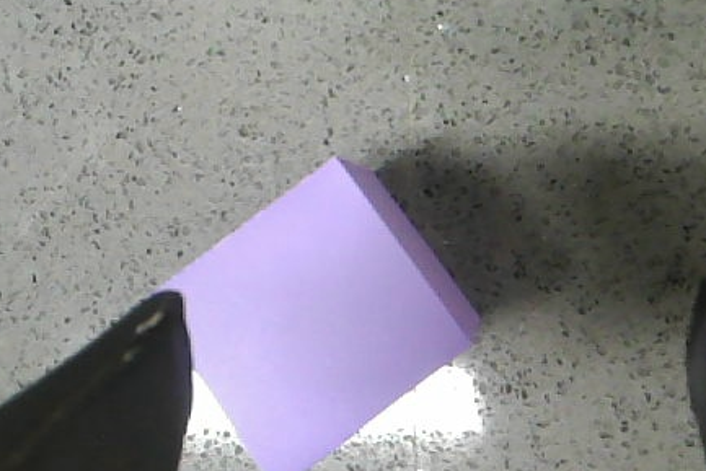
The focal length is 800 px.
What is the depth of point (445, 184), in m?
0.263
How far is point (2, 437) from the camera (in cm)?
7.7
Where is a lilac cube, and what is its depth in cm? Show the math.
Position in the image: (325, 308)
Opposite edges: (245, 224), (382, 409)
Apparent size = √((382 − 245)² + (409 − 224)²) = 230 px
Actual size ≈ 5.7 cm
Distance from the camera = focal length × actual size ÷ apparent size = 800 × 5.7 ÷ 230 = 19.8 cm
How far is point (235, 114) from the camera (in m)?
0.272
